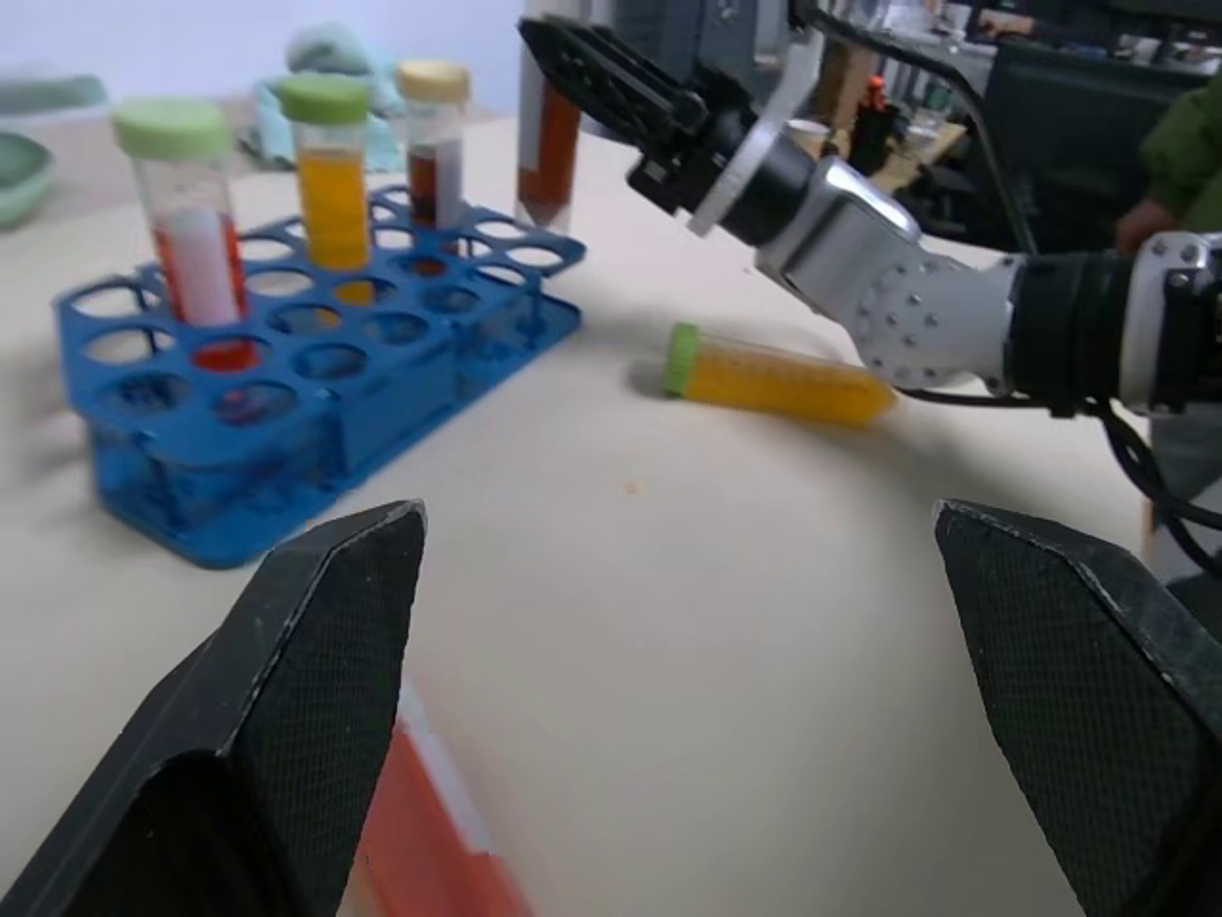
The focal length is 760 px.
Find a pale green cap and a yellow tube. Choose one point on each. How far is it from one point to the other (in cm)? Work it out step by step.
Pale green cap: pixel (155, 128), depth ~ 24.0 cm
Yellow tube: pixel (718, 371), depth ~ 36.3 cm
Difference across the image ~ 20.9 cm
Depth difference = 36.3 - 24.0 = 12.3 cm
Straight-line distance = sqrt(difference across the image**2 + depth difference**2) = sqrt(20.9**2 + 12.3**2) = 24.3 cm
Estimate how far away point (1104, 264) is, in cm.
27.8
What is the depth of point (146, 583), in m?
0.241
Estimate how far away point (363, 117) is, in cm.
30.8
